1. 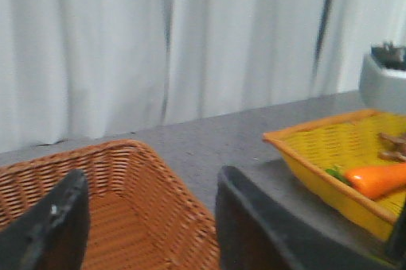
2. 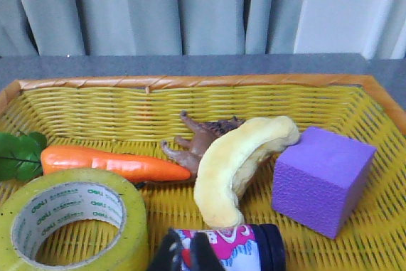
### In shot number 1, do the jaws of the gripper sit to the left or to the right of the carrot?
left

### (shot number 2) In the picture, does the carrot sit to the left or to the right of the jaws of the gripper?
left

